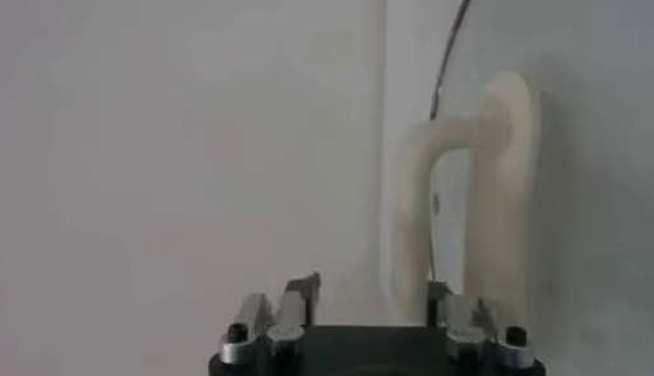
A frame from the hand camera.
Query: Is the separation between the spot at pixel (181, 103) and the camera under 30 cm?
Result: No
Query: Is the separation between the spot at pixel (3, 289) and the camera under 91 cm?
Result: Yes
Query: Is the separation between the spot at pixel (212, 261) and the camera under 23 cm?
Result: No
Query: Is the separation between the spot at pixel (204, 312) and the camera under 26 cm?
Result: No
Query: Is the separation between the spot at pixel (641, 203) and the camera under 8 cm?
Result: No
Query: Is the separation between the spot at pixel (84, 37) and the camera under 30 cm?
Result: No
